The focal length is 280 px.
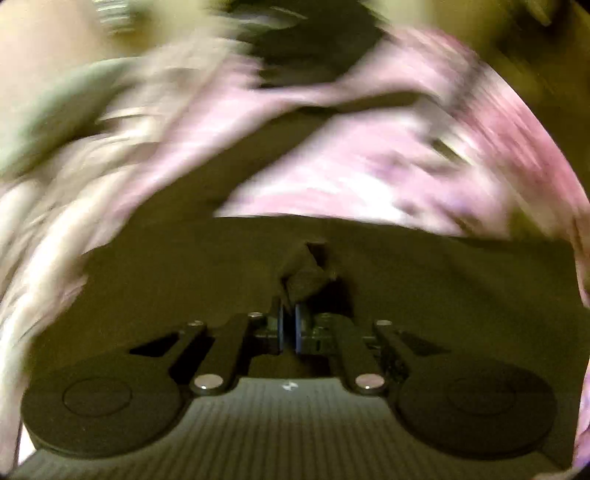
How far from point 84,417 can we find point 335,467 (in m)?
0.05

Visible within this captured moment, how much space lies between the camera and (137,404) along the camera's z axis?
0.163 ft

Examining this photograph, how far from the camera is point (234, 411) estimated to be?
5.3cm

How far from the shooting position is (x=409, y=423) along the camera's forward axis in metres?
0.05

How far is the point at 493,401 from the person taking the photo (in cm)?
4.4

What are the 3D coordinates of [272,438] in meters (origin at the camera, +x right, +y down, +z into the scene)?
(-0.004, 0.041, 0.045)

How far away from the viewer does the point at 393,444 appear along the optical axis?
0.135ft

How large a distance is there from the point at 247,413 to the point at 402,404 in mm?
36

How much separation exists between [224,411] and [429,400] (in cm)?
4.9

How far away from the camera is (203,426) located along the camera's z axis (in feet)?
0.15

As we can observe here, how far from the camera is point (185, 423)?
48mm

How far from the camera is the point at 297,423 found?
0.05 meters

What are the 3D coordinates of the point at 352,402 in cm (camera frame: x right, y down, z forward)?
(1.5, 3.9, 5.7)

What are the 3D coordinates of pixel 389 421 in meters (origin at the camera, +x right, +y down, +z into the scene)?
(0.022, 0.041, 0.049)

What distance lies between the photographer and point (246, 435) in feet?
0.15
